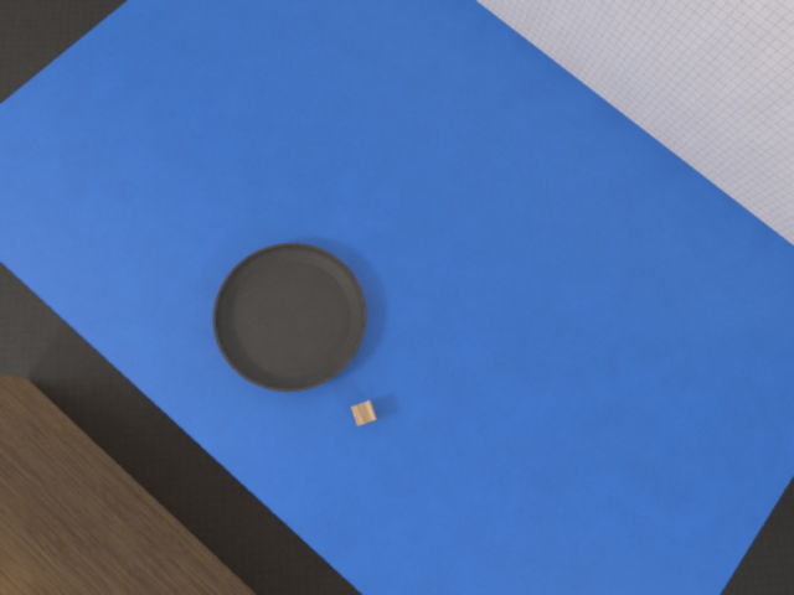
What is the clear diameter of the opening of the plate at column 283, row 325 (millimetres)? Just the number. 221
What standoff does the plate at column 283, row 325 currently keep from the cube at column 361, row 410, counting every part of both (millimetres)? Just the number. 50
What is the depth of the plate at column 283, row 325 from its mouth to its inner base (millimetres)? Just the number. 21
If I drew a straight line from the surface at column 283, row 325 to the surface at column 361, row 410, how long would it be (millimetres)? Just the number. 179
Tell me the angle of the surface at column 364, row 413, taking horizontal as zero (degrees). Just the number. 0
